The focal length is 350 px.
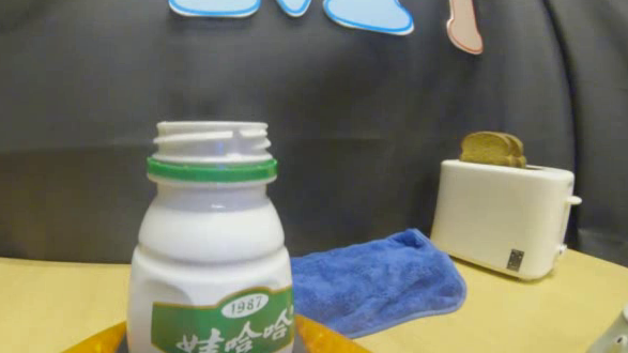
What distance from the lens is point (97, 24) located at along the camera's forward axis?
0.317 meters

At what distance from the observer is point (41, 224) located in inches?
12.78

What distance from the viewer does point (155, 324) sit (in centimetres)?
8.2

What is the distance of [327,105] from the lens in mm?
439

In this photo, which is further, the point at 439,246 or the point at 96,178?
the point at 439,246

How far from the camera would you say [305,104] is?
427 millimetres

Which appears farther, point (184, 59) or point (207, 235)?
point (184, 59)

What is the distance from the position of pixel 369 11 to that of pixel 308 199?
318 mm

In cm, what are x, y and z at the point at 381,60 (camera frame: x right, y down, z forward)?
(10.7, -18.5, 46.7)

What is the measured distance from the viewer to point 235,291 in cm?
8.4

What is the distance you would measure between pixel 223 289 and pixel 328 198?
38.1 centimetres

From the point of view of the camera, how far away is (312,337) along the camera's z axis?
12.1cm

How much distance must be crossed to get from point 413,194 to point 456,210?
0.076 m

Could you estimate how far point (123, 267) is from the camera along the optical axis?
0.371 metres

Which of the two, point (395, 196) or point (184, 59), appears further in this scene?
point (395, 196)

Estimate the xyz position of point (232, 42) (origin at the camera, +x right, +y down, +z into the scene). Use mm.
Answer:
(-90, -187, 381)

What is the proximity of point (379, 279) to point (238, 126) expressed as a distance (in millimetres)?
295
